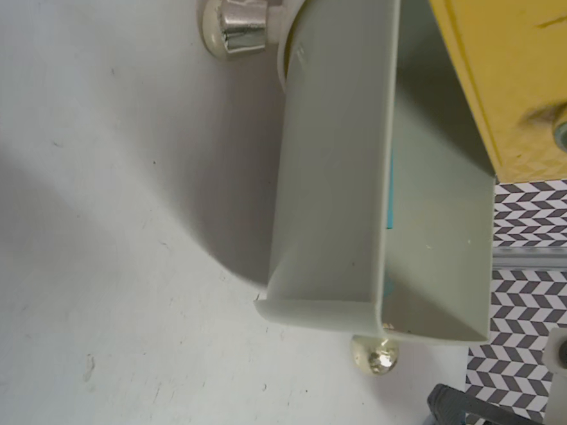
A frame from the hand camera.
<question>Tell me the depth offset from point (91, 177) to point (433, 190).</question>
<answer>14.2 cm behind.</answer>
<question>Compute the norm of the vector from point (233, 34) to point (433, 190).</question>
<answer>Around 15.7 cm.</answer>
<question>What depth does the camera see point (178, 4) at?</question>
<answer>Somewhere near 18.5 cm.</answer>
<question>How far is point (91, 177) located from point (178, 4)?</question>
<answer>Straight line: 8.4 cm.</answer>
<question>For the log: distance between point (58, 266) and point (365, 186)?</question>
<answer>They're about 9.7 cm apart.</answer>
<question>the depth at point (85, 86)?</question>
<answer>Around 14.2 cm.</answer>
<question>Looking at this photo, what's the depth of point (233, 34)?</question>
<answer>Around 19.7 cm.</answer>
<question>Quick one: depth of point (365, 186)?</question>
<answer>It's about 11.7 cm away.</answer>
